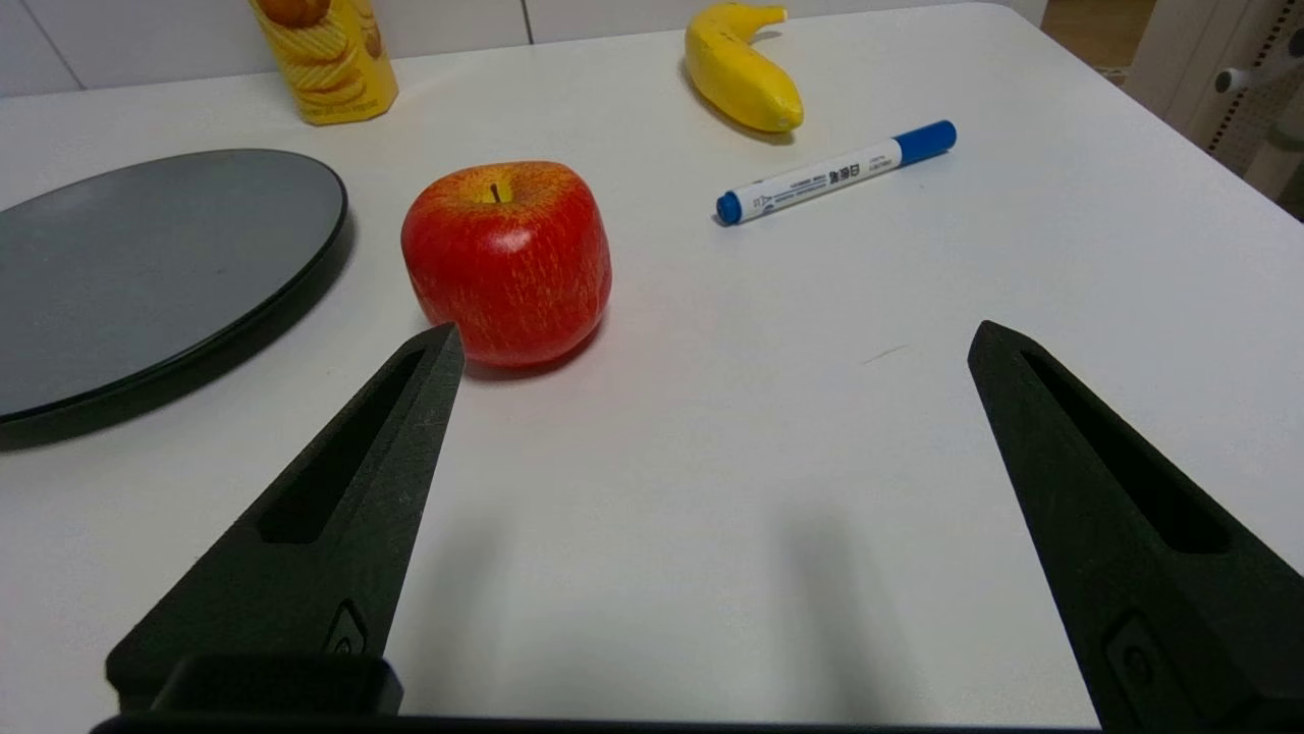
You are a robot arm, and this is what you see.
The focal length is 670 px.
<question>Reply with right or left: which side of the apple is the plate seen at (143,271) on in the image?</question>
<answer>left</answer>
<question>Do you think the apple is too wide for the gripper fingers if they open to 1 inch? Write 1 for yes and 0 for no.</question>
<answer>1</answer>
